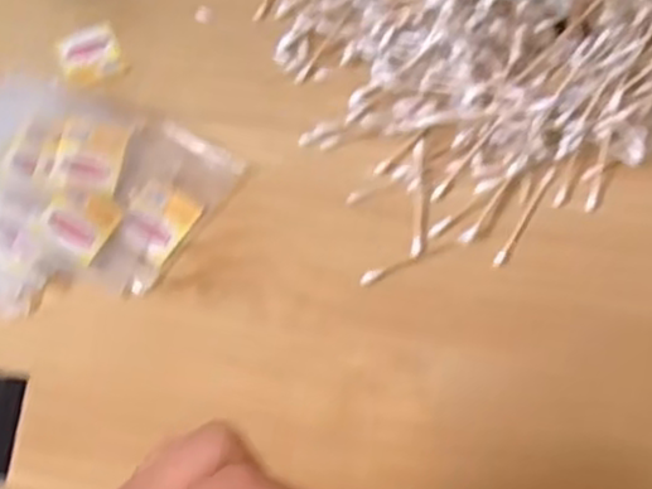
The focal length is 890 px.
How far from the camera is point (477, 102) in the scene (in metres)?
0.562

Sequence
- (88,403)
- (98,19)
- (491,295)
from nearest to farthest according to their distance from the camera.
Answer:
(88,403)
(491,295)
(98,19)

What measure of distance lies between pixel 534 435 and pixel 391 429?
0.245ft

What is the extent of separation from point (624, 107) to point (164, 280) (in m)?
0.293

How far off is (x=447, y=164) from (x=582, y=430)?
0.556 feet

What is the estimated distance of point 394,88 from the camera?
1.858 feet

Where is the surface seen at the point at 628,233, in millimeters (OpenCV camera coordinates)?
(174, -6, 547)

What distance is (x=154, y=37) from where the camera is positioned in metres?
0.585

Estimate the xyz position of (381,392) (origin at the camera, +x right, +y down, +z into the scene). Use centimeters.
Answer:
(3.0, 8.2, 50.3)

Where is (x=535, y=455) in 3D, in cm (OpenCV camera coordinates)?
(10.9, 11.2, 49.3)

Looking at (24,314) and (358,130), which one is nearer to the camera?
(24,314)

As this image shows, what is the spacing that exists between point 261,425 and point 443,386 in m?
0.103

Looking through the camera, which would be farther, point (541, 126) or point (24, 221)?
point (541, 126)

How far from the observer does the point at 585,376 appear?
0.508 metres

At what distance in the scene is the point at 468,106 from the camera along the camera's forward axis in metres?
0.562

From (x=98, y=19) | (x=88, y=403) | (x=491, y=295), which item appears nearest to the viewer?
(x=88, y=403)

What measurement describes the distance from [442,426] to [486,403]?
0.089ft

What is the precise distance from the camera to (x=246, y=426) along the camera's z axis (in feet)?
1.584

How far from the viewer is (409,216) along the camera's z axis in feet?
1.769

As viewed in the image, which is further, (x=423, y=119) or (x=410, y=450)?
(x=423, y=119)

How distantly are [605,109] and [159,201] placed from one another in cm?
27.3

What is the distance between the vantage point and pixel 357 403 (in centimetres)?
50.0

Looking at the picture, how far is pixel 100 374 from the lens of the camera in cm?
48.3
